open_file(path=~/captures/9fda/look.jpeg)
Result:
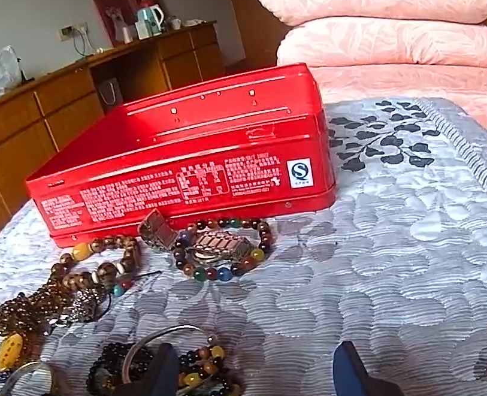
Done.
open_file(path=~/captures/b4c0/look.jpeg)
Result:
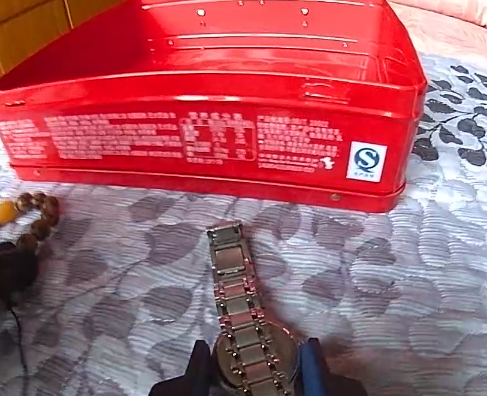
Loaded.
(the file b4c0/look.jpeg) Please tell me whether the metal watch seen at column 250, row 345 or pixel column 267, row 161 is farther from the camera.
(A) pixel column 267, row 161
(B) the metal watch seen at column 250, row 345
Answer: (A)
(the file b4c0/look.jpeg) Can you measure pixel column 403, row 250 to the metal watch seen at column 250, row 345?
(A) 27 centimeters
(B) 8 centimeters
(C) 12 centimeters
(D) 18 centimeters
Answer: (B)
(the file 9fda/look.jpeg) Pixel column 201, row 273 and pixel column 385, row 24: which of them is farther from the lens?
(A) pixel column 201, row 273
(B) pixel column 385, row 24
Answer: (B)
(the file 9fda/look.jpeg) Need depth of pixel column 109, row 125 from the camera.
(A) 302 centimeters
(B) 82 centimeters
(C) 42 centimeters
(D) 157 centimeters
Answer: (C)
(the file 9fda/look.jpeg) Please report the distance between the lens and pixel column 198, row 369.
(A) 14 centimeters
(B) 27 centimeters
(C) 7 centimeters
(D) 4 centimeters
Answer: (A)
